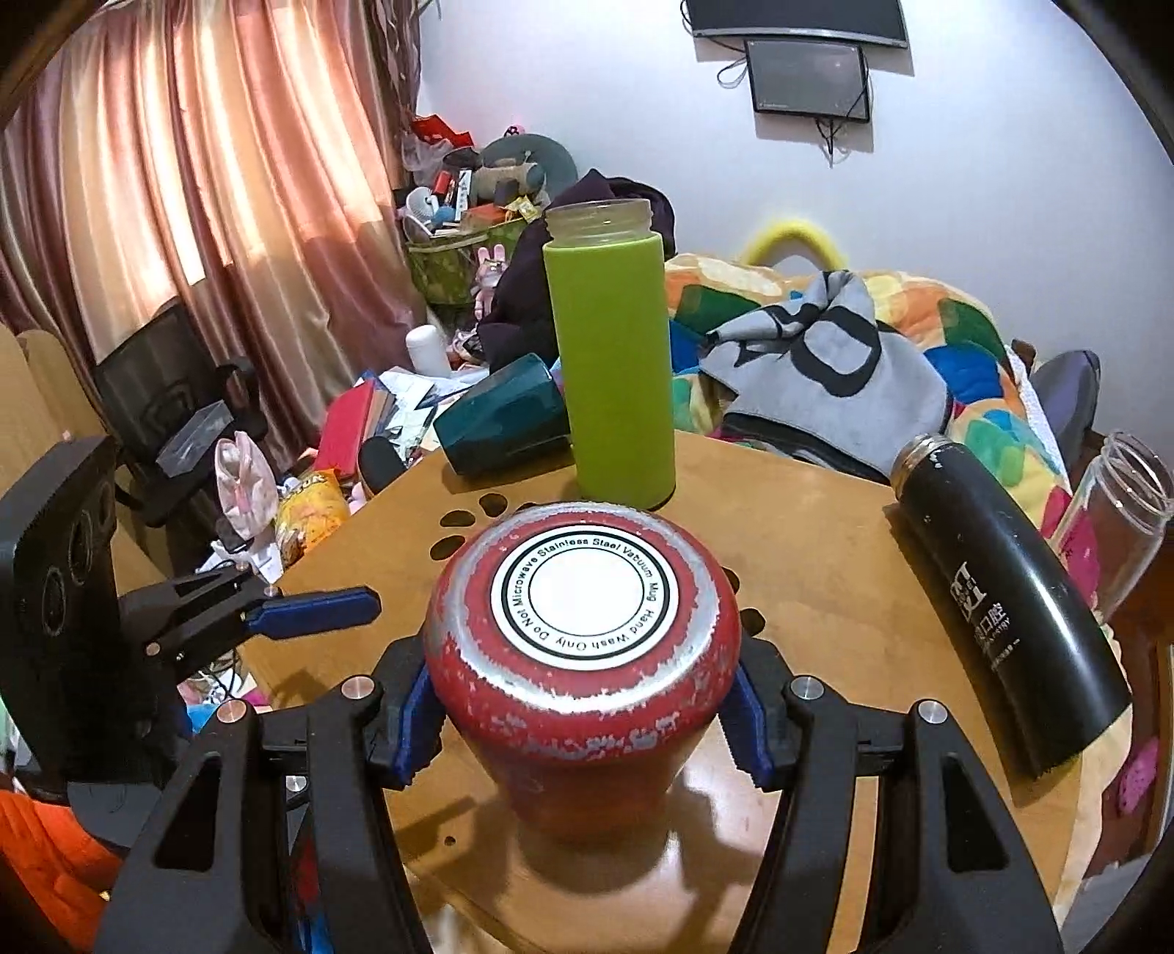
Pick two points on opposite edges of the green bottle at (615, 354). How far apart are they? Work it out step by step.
Actual span ≈ 5.7 cm
Edge pixels: (561, 359), (669, 351)
Span in pixels = √((669 - 561)² + (359 - 351)²) = 108 px
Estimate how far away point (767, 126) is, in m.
1.08
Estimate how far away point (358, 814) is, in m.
0.04
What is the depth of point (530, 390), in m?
0.30
